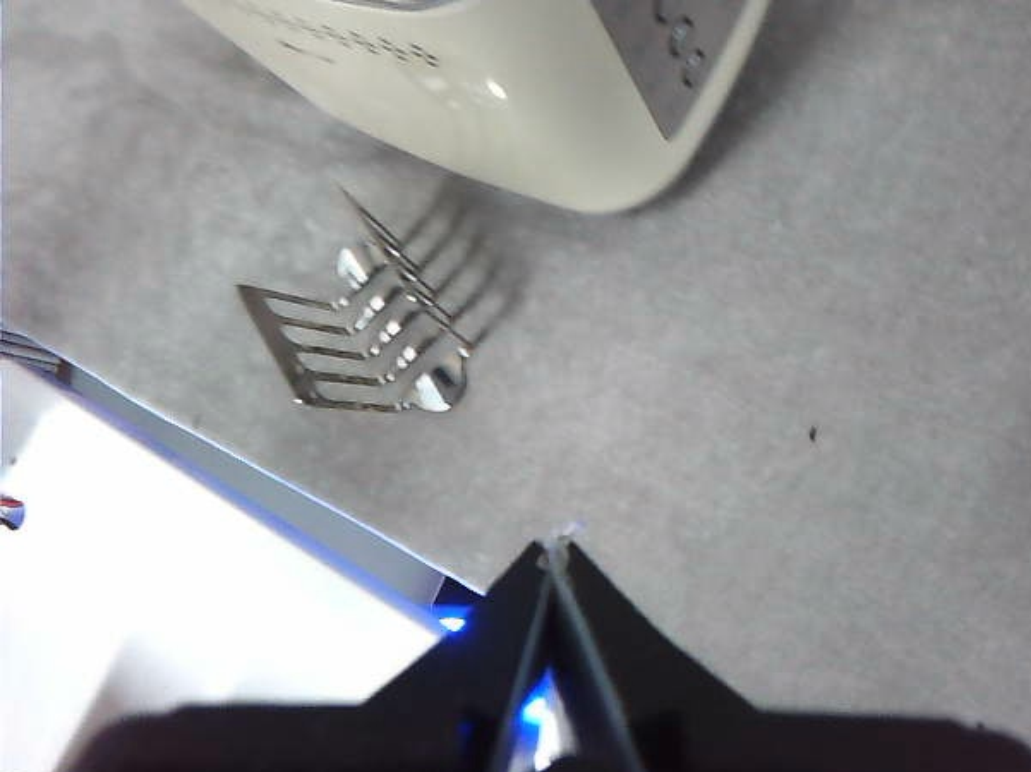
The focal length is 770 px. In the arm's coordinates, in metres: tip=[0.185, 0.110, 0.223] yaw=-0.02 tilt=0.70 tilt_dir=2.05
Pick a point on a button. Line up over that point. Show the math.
Button: at (680, 38)
Going straight down, the gripper lands at: (746, 579)
Offset right in the image ≈ -0.001 m
Offset up in the image ≈ 0.194 m
Image right, in the arm's axes = (cos(yaw), sin(yaw)) = (cos(-0.02), sin(-0.02)) = (1.000, -0.020)
Image up, in the arm's axes = (-sin(yaw), cos(yaw)) = (0.020, 1.000)
Move = offset right × image right + offset up × image up = -0.001 × (1.000, -0.020) + 0.194 × (0.020, 1.000) = (0.003, 0.194) m
New position = tip + move = (0.185, 0.110) + (0.003, 0.194) = (0.188, 0.304) m
Length of the move = √(0.003² + 0.194²) = 0.194 m
Lined up before the move (within 0.02 m)? 0.194 ≥ 0.02, so no
